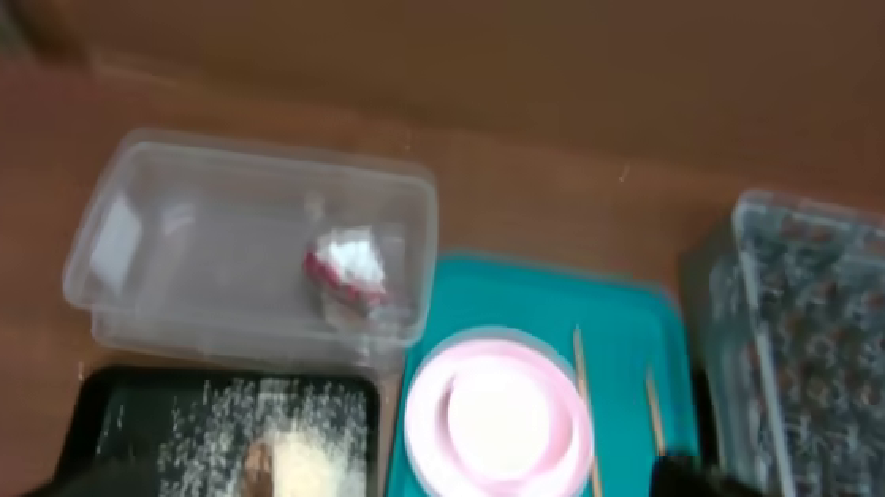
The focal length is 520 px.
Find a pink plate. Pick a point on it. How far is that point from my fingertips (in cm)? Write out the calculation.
Where the fingertips would meet: pixel (401, 468), depth ≈ 9.5 cm
Pink plate: pixel (497, 424), depth ≈ 50.9 cm
Forward = object depth − fingertip depth = 50.9 − 9.5 = 41.4 cm
Right of the fingertips ≈ 9.1 cm
Down from the fingertips ≈ 10.3 cm
Distance = √(forward² + right² + down²) = √(41.4² + 9.1² + 10.3²) = 43.6 cm
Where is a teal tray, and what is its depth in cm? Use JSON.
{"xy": [491, 293], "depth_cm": 59.2}
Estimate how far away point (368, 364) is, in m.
0.512
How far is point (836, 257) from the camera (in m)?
0.603
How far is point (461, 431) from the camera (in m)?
0.499
